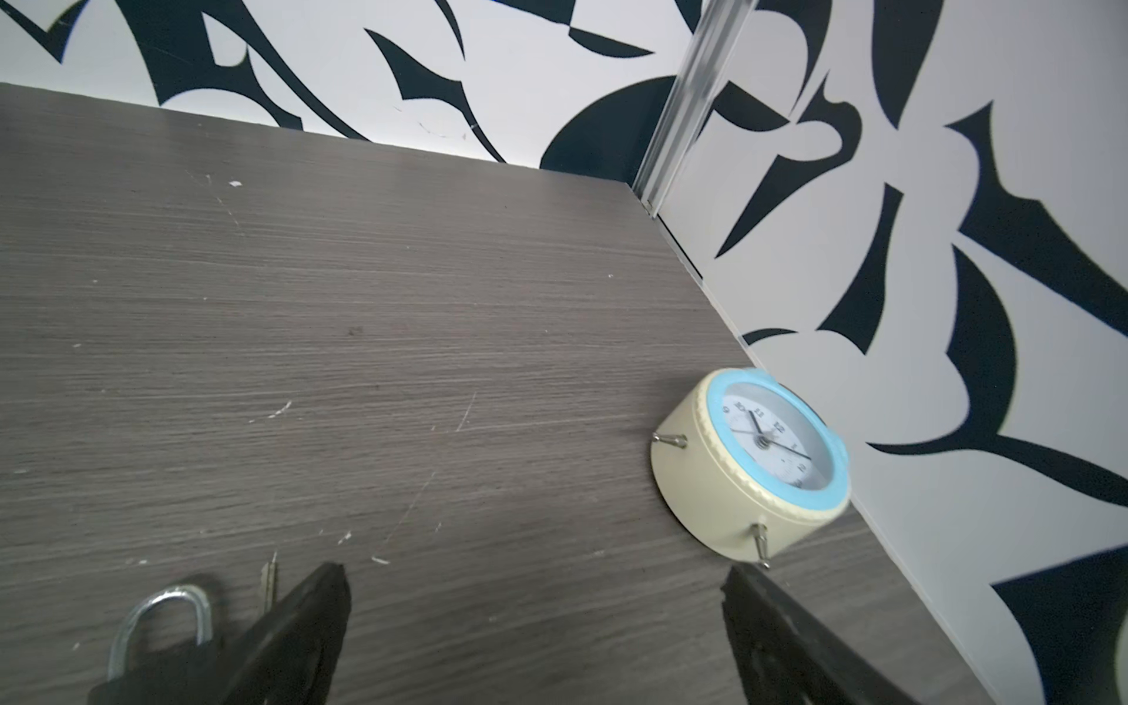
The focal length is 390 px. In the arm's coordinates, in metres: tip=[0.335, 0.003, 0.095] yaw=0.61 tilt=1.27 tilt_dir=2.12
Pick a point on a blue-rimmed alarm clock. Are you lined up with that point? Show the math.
Blue-rimmed alarm clock: at (749, 463)
Going straight down, the gripper lands at: (489, 662)
Offset right in the image: about 0.108 m
Offset up in the image: about 0.064 m
Image right, in the arm's axes = (cos(yaw), sin(yaw)) = (cos(0.61), sin(0.61)) = (0.820, 0.573)
Image up, in the arm's axes = (-sin(yaw), cos(yaw)) = (-0.573, 0.820)
Move = offset right * image right + offset up * image up = 0.108 * (0.820, 0.573) + 0.064 * (-0.573, 0.820) = (0.052, 0.114) m
New position = tip + move = (0.335, 0.003) + (0.052, 0.114) = (0.387, 0.117) m
Distance to move = sqrt(0.052^2 + 0.114^2) = 0.125 m
Lined up (within 0.02 m)? 0.125 >= 0.02, so no
